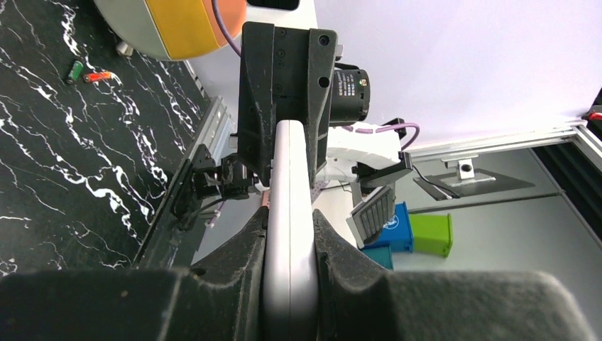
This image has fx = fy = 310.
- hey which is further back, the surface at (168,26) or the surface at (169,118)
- The surface at (169,118)
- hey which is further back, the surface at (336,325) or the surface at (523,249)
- The surface at (523,249)
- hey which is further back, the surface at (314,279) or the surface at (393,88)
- The surface at (393,88)
